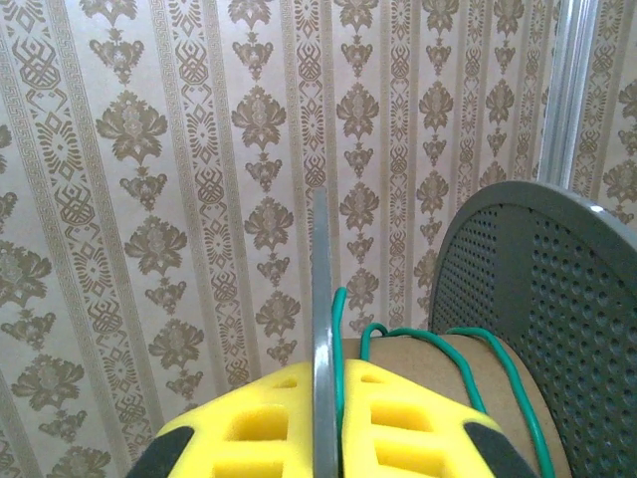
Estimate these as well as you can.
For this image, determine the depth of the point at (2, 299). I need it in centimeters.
39.6cm
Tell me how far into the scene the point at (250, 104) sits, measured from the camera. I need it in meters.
0.459m
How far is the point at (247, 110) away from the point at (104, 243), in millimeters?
222mm
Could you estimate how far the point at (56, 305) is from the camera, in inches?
16.6in
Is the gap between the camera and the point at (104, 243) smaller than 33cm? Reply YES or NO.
NO
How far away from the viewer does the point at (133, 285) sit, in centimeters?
45.5cm
